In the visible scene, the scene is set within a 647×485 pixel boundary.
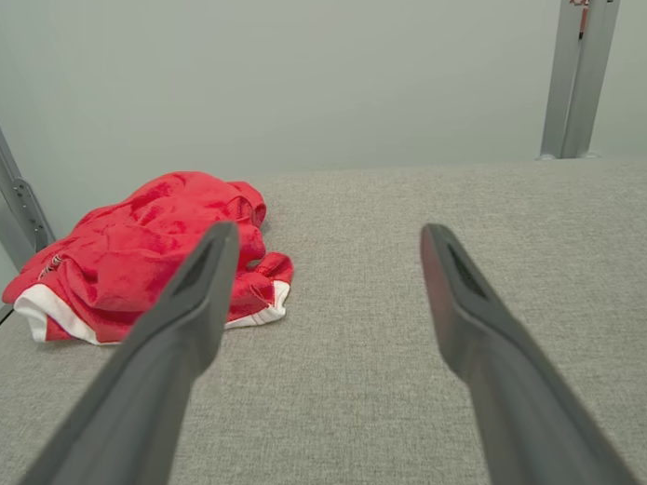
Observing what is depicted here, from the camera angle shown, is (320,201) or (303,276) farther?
(320,201)

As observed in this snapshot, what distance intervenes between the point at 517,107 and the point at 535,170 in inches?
12.90

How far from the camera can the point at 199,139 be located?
2.538ft

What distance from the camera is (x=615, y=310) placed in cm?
26.3

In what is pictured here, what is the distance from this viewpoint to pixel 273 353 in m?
0.26

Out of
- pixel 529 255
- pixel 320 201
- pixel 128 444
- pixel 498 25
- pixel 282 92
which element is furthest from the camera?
pixel 282 92

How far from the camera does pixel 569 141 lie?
2.372ft

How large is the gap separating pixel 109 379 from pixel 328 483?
16.3 cm

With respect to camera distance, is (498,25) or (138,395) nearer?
(138,395)

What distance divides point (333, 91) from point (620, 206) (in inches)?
18.36

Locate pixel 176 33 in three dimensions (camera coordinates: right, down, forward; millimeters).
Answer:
(-228, -324, 677)

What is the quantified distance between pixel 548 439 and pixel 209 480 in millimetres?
185

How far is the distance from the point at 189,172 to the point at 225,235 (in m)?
0.32

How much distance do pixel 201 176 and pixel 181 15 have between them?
16.13 inches

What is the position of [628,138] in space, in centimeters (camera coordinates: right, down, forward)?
(47.8, -16.3, 70.8)

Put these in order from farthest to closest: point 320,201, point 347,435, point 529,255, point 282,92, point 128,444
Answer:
point 282,92 → point 320,201 → point 529,255 → point 347,435 → point 128,444

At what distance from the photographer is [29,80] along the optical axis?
2.425ft

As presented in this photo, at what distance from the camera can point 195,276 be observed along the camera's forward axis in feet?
0.30

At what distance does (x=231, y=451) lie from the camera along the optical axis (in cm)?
22.1

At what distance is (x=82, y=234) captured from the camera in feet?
1.25

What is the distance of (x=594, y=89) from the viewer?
2.207 ft

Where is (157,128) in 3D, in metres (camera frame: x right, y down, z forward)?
(-0.288, -0.198, 0.770)

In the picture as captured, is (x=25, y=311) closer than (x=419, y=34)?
Yes
